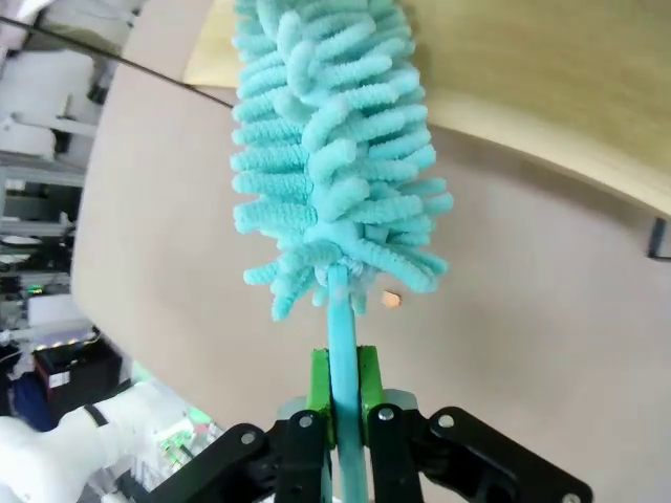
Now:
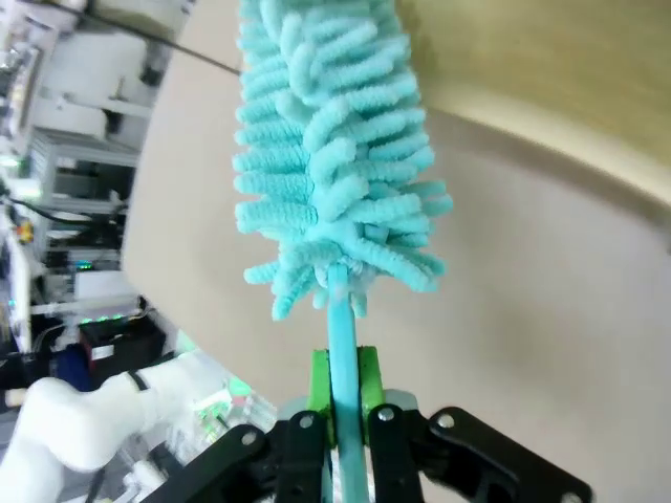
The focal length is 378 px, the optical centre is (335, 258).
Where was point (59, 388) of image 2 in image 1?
[17, 428]
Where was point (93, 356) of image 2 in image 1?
[51, 384]
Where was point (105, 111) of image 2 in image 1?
[53, 131]
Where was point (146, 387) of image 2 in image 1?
[104, 421]
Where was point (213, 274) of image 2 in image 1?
[165, 299]
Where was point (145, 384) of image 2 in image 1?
[103, 418]
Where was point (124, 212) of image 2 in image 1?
[73, 233]
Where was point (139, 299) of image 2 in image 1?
[91, 323]
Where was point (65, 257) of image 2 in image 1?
[16, 282]
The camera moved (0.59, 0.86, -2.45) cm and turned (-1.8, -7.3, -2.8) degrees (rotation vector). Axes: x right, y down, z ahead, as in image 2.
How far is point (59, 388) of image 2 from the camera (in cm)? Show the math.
Same point in image 1: (17, 428)
Lens distortion: too large to triangulate
Estimated depth ≈ 48.4 cm
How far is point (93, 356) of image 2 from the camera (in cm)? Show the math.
Same point in image 1: (51, 384)
Lens distortion: too large to triangulate
Estimated depth ≈ 167.7 cm
